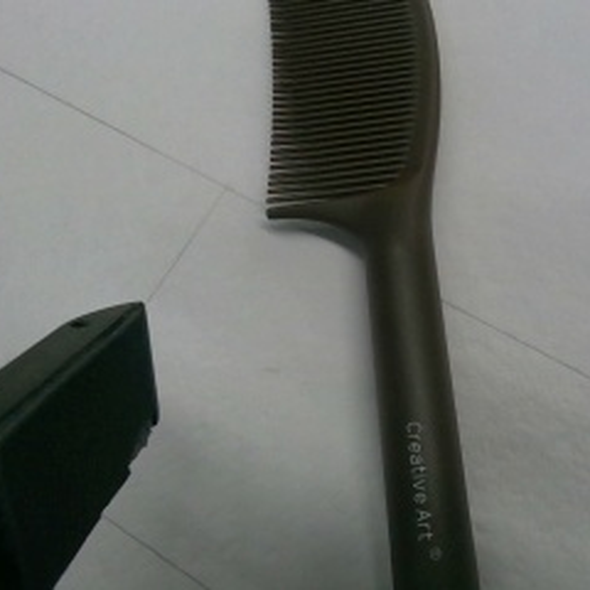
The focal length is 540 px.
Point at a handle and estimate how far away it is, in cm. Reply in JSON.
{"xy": [428, 512], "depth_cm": 11.7}
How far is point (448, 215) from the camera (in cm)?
15.5
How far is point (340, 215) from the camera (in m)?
0.148
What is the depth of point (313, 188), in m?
0.153
